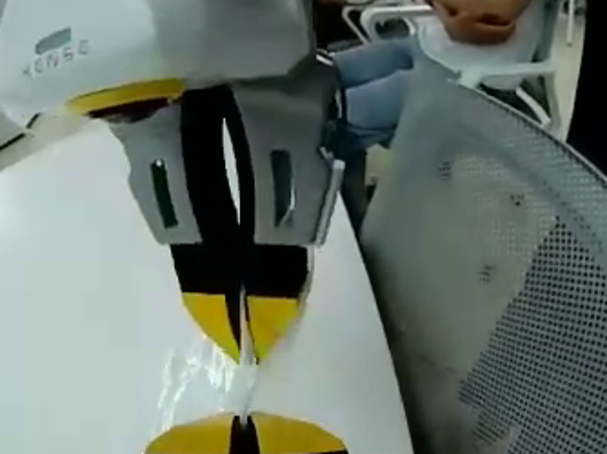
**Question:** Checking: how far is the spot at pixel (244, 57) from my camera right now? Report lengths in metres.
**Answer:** 0.073 m

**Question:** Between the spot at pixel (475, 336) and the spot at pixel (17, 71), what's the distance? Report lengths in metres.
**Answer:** 0.268 m

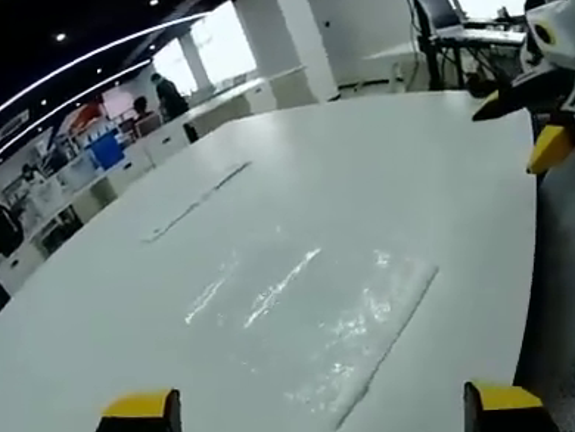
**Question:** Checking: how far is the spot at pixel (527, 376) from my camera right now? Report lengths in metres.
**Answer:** 0.149 m

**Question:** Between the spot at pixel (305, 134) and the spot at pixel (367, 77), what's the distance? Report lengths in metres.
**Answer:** 4.455 m

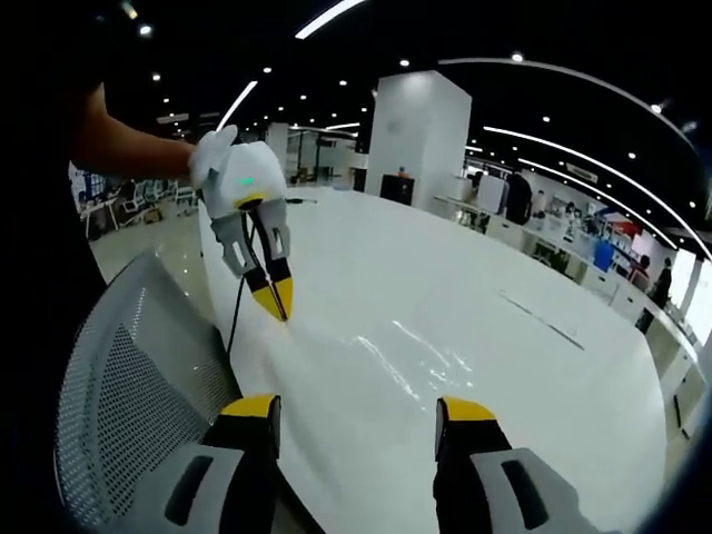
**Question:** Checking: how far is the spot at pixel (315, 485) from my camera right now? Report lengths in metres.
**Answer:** 0.153 m

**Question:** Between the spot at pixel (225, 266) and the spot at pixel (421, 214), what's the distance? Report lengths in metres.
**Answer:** 1.129 m

